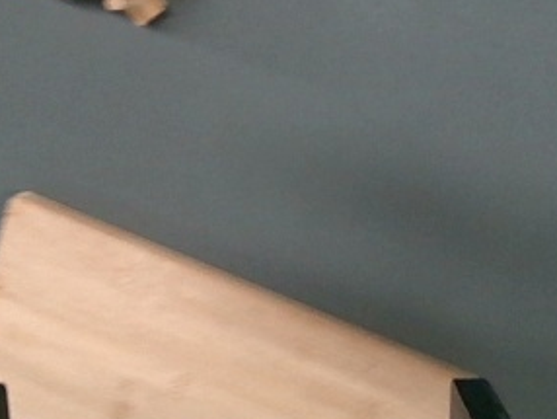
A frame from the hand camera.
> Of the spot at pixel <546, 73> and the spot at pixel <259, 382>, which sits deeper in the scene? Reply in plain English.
The spot at pixel <259, 382> is farther.
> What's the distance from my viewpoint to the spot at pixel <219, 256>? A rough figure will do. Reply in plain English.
20 in or so.
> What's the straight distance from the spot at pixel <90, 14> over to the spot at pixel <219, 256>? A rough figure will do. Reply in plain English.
approx 7 in
